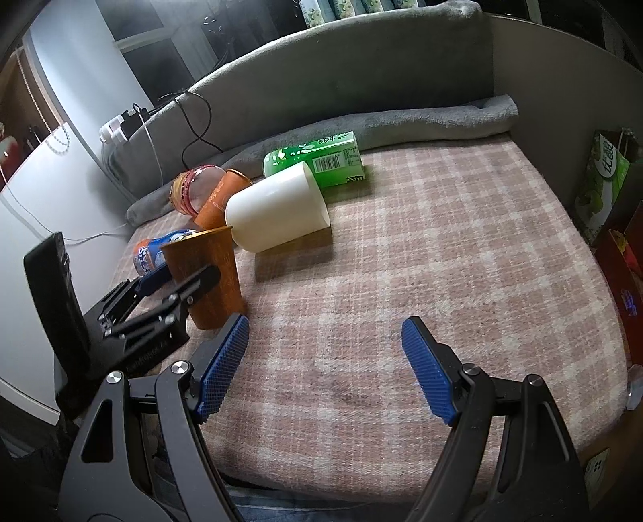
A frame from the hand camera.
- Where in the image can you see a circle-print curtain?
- I can't see the circle-print curtain here.
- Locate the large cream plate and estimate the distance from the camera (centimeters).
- I can't spot any large cream plate.
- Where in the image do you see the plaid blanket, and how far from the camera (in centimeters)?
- [442, 249], 20 cm
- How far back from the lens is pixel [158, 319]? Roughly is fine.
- Roughly 13 cm from the viewpoint.
